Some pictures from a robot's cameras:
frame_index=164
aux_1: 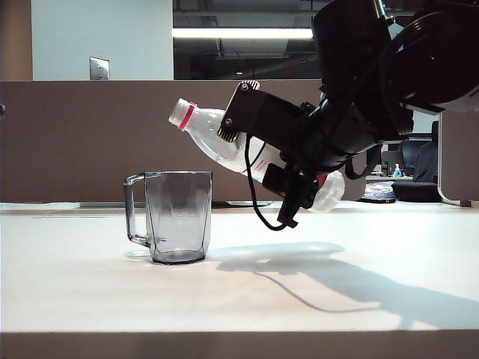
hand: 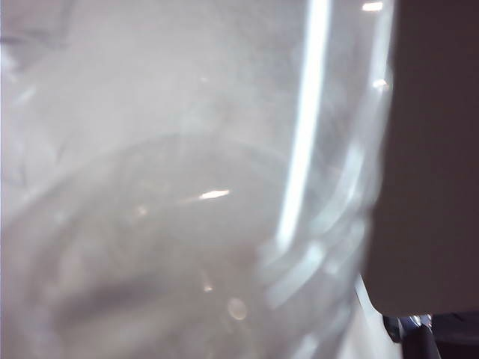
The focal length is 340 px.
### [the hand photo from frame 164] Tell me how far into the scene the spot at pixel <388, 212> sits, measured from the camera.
51.0 cm

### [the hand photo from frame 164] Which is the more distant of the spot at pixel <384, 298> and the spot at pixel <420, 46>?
The spot at pixel <384, 298>

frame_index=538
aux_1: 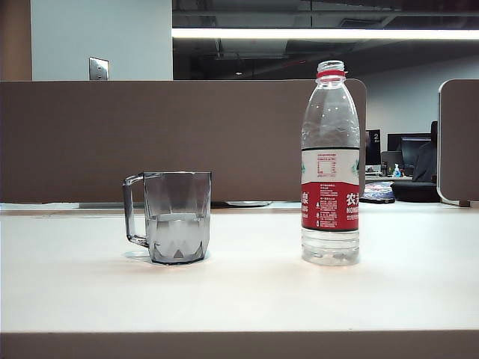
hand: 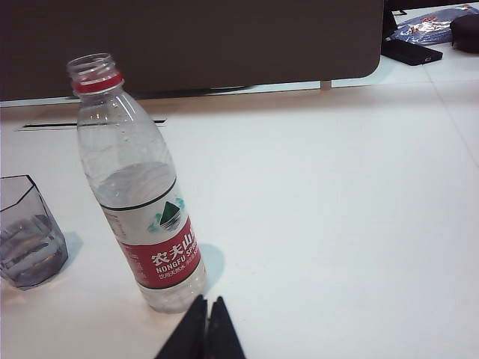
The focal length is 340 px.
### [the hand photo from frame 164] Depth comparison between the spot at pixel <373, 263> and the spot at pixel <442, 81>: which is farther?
The spot at pixel <373, 263>

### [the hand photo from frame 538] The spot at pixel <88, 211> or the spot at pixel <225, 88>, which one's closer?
The spot at pixel <88, 211>

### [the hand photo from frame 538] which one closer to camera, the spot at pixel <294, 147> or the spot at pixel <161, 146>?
The spot at pixel <161, 146>

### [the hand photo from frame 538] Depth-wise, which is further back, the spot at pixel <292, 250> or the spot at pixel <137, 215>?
The spot at pixel <292, 250>

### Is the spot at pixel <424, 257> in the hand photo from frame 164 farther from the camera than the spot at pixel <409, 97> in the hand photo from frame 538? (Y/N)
N

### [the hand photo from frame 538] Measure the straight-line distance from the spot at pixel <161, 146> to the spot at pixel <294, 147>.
32.0 cm

